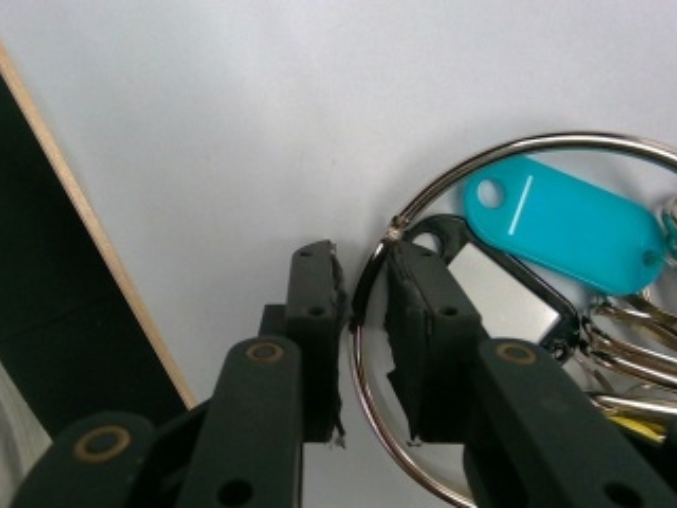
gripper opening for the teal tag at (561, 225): 2.0 centimeters
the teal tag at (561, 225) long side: 4.6 centimeters
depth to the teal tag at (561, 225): 10.0 centimeters
